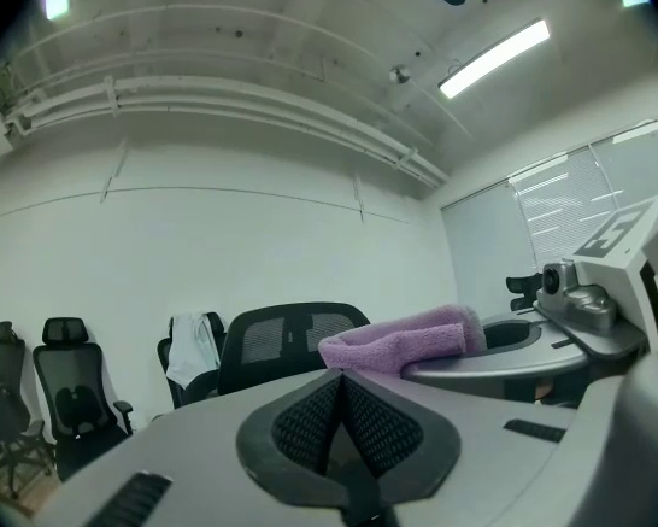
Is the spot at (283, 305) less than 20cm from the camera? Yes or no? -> No.
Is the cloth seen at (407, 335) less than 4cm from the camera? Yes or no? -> No.
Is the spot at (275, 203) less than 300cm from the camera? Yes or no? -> Yes.
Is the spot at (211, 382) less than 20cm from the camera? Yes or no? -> No.
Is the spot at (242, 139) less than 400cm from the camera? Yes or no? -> Yes.
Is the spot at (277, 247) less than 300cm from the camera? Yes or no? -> Yes.
